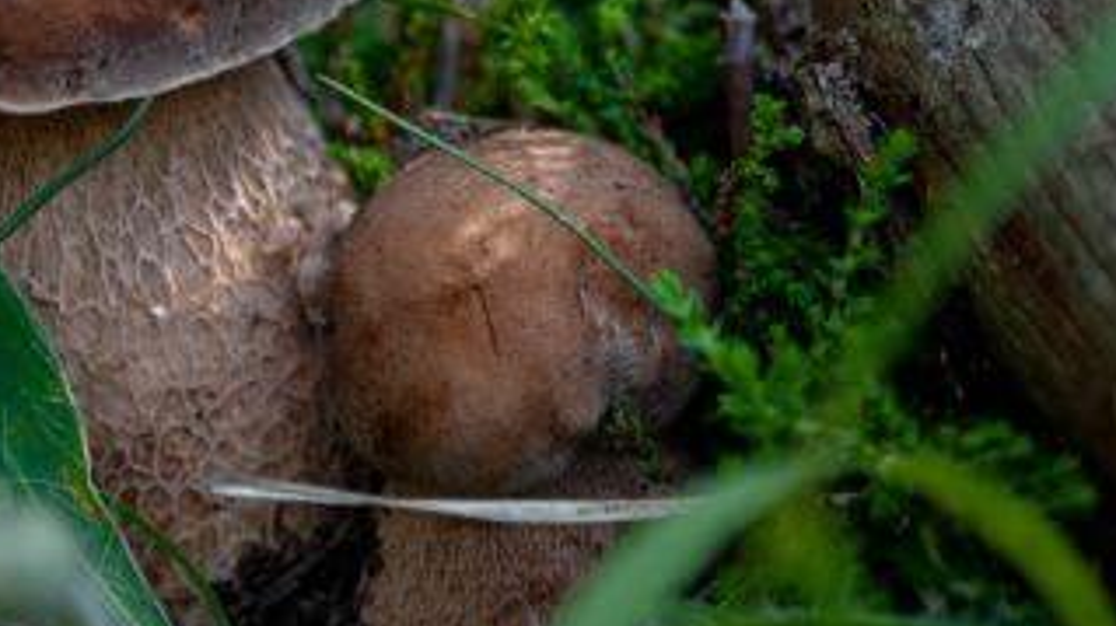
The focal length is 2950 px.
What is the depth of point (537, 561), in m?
0.330
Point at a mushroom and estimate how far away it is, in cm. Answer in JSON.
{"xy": [61, 5], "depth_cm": 31.5}
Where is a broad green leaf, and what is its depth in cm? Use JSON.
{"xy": [8, 424], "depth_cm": 32.7}
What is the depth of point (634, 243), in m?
0.329
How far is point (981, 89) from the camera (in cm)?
32.5
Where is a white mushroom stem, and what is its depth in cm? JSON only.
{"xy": [162, 292], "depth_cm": 34.6}
